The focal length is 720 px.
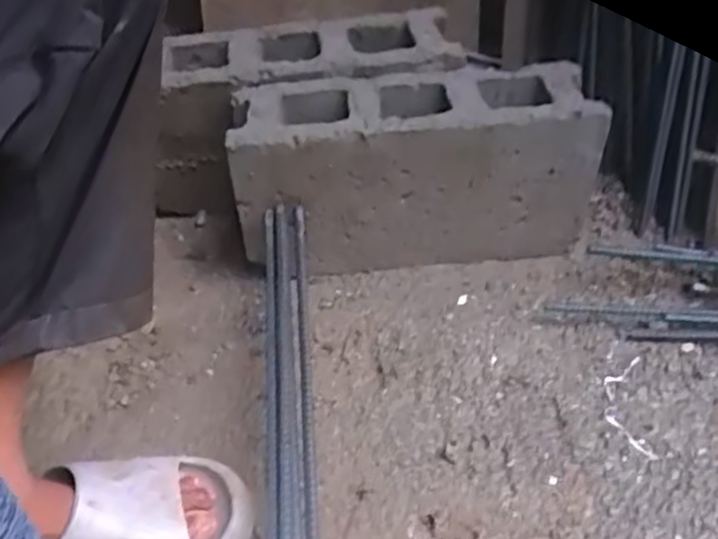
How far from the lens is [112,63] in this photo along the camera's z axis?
0.40 meters

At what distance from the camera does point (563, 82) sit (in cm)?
76.9

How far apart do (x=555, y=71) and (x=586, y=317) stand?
26.1cm

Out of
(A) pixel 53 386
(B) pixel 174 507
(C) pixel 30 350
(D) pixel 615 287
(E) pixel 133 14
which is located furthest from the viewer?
(D) pixel 615 287

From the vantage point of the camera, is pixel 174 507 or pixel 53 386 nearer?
pixel 174 507

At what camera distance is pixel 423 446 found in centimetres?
67.1

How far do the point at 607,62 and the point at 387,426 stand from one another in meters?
0.57

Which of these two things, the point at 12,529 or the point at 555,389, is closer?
the point at 12,529

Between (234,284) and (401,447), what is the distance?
0.29 m

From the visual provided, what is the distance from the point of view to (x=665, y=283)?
2.541ft

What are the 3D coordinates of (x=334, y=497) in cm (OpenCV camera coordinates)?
(-2.2, 20.4, 64.1)

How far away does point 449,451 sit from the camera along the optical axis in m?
0.67

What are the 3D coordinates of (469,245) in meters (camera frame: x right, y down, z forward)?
(0.126, -0.027, 0.816)

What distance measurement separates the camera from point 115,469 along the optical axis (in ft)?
1.98

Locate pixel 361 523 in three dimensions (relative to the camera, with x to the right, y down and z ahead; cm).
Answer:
(0.2, 22.1, 62.5)

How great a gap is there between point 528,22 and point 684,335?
523mm

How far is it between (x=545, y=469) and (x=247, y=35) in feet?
1.75

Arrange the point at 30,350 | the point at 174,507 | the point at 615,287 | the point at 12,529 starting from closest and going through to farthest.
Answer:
the point at 12,529, the point at 30,350, the point at 174,507, the point at 615,287

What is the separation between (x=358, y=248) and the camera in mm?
807

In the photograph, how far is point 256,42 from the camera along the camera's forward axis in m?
0.80

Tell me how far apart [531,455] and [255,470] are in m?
0.26

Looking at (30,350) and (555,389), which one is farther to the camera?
(555,389)

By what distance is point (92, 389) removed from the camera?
0.73m
